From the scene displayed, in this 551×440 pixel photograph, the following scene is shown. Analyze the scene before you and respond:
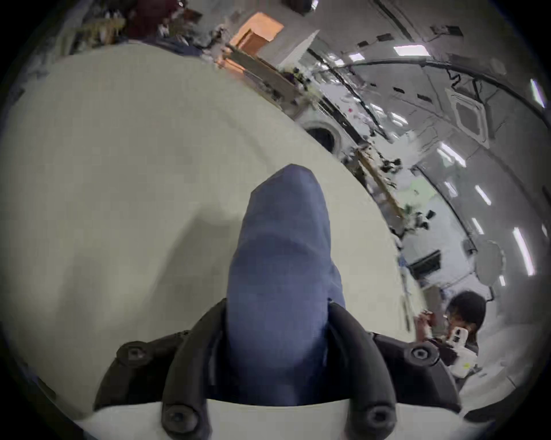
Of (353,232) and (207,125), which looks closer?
(207,125)

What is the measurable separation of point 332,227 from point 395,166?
470.7cm

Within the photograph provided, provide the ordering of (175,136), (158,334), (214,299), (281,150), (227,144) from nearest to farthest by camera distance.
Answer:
(158,334) < (214,299) < (175,136) < (227,144) < (281,150)

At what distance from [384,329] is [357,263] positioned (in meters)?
0.214

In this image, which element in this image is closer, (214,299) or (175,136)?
(214,299)

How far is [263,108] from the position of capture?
60.2 cm

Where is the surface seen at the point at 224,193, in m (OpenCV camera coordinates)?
(-0.069, -0.036, 0.212)

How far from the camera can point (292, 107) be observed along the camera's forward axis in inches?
50.86

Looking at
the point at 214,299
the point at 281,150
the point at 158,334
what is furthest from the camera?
the point at 281,150

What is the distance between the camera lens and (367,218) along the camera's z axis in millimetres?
739

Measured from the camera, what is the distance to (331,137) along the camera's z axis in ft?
4.374

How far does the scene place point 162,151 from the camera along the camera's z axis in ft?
0.567

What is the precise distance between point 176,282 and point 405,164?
24.971 feet

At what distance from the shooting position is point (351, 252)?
0.383 meters

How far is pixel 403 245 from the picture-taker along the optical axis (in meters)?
3.550

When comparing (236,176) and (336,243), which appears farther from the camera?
(336,243)

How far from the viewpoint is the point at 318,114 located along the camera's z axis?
3.838 ft

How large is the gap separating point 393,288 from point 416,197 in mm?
5258

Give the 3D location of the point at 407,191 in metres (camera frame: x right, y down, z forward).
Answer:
(4.394, -0.984, 4.244)

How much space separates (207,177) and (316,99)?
53.92 inches

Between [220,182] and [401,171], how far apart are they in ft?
24.448

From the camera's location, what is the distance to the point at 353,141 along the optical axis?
1.314m

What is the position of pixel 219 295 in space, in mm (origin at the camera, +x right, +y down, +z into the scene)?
(-57, 75, 147)
